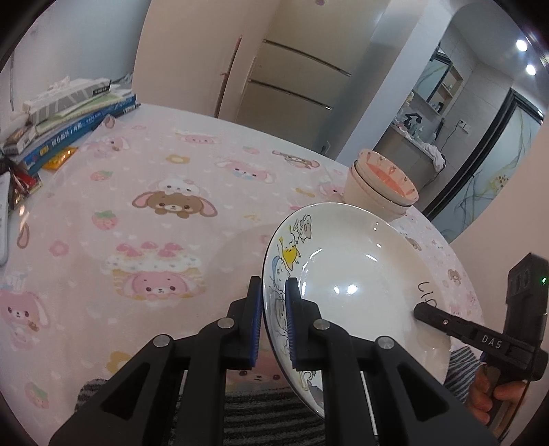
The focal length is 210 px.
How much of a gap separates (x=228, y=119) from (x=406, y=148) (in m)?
1.366

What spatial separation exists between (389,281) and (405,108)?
6.666 ft

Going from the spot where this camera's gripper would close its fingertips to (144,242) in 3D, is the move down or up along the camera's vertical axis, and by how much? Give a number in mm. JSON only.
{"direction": "up", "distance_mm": 22}

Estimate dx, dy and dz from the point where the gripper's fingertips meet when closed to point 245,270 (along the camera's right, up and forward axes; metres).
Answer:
(-0.027, -0.005, 0.068)

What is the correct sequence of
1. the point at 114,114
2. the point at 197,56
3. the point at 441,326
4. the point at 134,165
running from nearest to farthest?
the point at 441,326
the point at 134,165
the point at 114,114
the point at 197,56

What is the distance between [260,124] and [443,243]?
1.082m

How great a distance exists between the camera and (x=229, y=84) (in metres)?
1.107

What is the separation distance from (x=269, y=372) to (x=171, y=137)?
0.356m

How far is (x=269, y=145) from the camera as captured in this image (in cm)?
39.4

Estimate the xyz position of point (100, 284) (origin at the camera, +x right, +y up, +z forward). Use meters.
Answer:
(-0.147, -0.047, 0.130)

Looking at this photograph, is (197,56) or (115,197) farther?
(197,56)

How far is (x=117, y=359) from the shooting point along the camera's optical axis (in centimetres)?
10.2

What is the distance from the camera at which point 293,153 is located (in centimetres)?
40.6

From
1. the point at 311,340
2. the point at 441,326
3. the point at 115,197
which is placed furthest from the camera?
the point at 115,197

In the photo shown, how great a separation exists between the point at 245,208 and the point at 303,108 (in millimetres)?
1053

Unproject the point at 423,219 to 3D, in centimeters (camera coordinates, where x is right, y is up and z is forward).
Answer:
(43.4, 2.7, 49.5)

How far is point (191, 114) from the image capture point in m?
0.382

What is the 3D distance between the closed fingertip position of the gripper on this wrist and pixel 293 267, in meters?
0.035

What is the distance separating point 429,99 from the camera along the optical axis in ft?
4.373

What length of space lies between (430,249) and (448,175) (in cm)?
185.5

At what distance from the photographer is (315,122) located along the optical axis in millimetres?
1128

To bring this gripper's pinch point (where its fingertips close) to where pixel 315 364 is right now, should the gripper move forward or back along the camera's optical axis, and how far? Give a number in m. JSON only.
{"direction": "back", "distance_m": 0.067}

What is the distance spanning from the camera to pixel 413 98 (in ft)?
4.433

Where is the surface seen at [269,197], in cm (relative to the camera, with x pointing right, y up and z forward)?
(-0.5, 4.2, 28.3)

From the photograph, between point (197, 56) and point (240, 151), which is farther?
point (197, 56)

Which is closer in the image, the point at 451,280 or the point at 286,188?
the point at 286,188

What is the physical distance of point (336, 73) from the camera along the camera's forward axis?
886 mm
